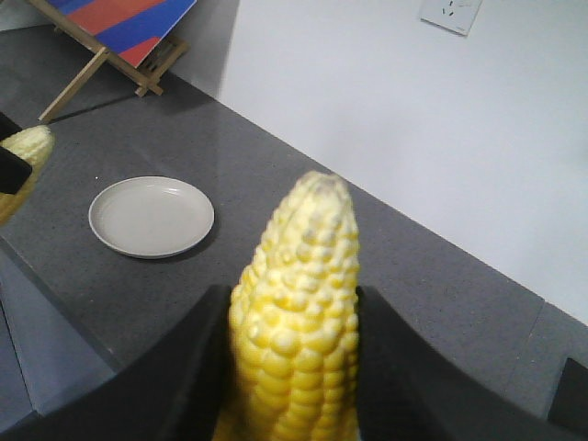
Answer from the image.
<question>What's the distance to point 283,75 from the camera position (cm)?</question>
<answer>~101.8 cm</answer>
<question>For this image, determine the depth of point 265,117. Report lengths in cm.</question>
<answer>~109.8 cm</answer>
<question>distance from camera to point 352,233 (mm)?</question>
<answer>~109 mm</answer>
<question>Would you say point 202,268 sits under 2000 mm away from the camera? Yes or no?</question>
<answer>yes</answer>
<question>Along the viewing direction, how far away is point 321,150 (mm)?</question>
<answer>~1030 mm</answer>
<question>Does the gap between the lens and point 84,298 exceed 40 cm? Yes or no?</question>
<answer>yes</answer>
